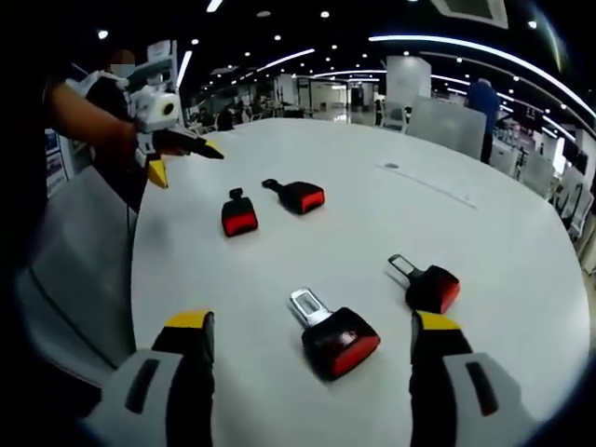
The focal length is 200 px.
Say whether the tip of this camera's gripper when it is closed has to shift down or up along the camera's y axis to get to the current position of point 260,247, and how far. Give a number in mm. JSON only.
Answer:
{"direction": "up", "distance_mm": 39}

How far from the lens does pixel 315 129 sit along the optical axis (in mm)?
901

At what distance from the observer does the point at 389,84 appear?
11.996ft

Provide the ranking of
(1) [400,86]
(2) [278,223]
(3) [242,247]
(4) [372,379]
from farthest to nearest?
(1) [400,86] > (2) [278,223] > (3) [242,247] > (4) [372,379]

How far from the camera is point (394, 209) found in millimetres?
302

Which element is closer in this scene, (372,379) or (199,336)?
(199,336)

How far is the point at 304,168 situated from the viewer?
1.521ft

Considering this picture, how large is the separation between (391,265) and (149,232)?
0.402 meters

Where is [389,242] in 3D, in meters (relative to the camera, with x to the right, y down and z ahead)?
(0.110, 0.018, 0.241)

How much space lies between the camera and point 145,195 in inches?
17.43

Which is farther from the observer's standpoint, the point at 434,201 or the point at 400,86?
the point at 400,86

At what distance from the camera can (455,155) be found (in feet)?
2.091

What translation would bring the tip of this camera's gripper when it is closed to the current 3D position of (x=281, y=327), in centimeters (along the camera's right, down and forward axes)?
(-2.5, 2.6, 3.5)

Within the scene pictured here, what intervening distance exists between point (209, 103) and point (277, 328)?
22.906 feet

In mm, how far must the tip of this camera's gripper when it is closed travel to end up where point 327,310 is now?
40

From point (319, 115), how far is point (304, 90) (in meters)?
1.047

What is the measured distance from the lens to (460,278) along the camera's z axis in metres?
0.180

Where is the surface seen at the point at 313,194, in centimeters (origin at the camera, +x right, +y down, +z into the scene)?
(1.2, -5.2, 29.2)

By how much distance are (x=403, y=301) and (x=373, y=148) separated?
0.573 m

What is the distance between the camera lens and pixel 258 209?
0.319 metres

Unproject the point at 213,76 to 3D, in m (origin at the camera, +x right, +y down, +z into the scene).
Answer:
(-2.978, -4.962, 4.453)

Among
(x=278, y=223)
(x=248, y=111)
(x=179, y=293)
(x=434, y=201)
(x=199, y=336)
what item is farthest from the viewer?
(x=248, y=111)

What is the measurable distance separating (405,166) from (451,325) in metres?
0.497

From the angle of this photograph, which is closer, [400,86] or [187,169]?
[187,169]

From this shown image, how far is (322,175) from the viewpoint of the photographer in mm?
419

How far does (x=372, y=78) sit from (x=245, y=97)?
4.098 m

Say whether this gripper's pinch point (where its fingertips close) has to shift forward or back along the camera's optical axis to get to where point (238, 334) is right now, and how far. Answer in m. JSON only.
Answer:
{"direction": "forward", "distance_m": 0.028}
